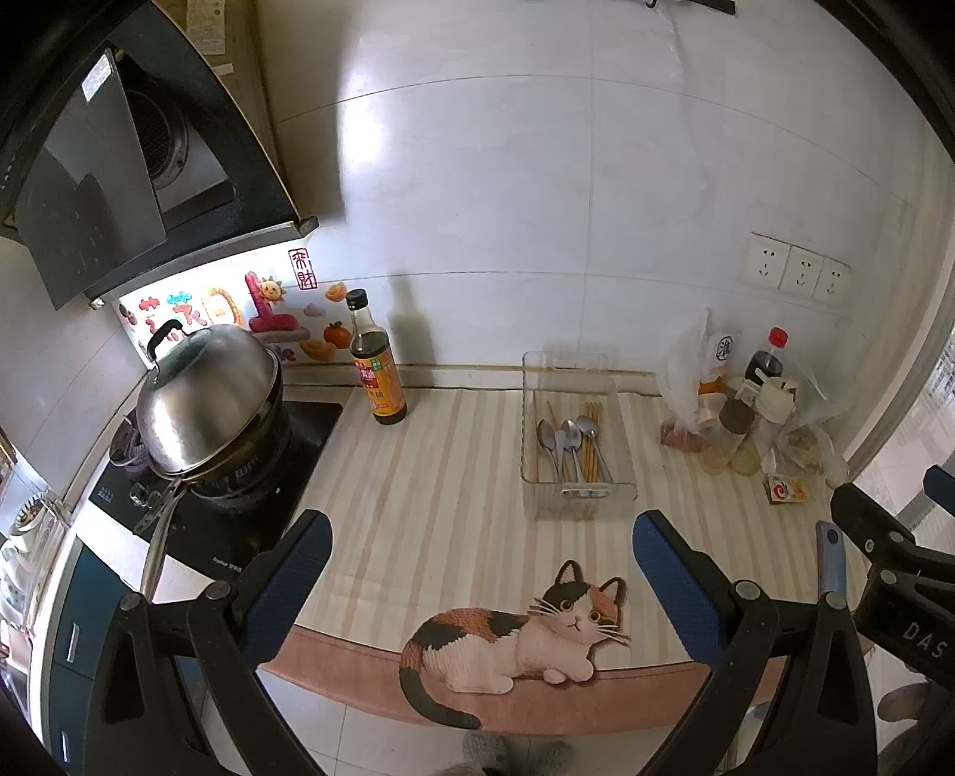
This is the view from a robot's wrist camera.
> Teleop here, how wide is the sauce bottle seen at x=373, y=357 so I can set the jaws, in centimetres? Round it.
Close to 6 cm.
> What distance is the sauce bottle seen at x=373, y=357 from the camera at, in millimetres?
I'd say 521 mm.
